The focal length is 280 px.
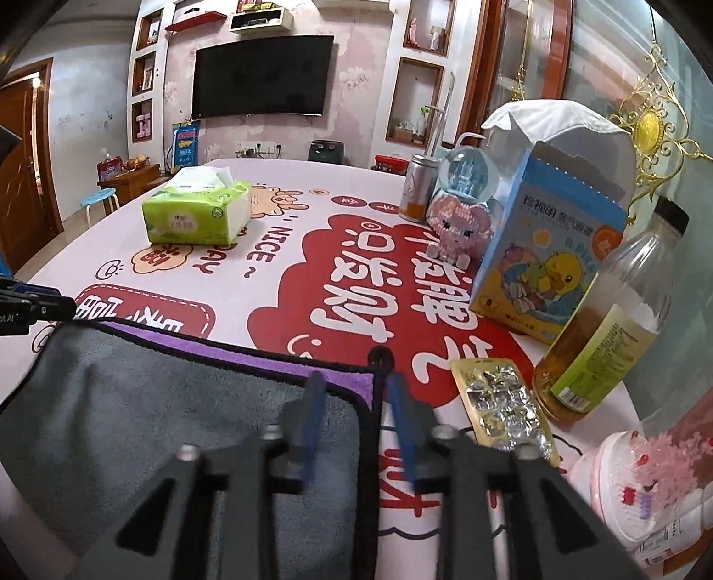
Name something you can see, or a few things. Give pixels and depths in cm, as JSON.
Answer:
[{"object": "can", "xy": [417, 187], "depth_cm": 43.6}, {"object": "towel", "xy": [148, 403], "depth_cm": 14.1}]

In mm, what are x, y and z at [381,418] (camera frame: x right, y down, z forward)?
(16, 85, 172)

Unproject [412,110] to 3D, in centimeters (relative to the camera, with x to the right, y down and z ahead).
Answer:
(37.8, -123.2, 160.8)

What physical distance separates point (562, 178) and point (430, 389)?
0.214m

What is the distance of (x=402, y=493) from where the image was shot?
0.135m

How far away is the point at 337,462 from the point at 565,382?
17.9 cm

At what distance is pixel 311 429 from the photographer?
2.98 inches

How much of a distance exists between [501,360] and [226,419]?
0.753 feet

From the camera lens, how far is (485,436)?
163mm

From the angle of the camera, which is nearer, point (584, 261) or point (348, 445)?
point (348, 445)

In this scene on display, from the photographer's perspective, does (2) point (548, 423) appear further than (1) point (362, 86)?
No

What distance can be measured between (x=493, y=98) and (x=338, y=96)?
1.094 metres

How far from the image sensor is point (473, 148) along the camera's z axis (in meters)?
0.372

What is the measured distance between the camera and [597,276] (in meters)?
0.153

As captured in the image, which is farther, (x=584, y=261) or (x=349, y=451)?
(x=584, y=261)

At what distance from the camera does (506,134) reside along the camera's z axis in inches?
15.14

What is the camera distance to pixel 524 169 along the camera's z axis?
0.637ft

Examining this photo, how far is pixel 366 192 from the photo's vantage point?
0.561 metres
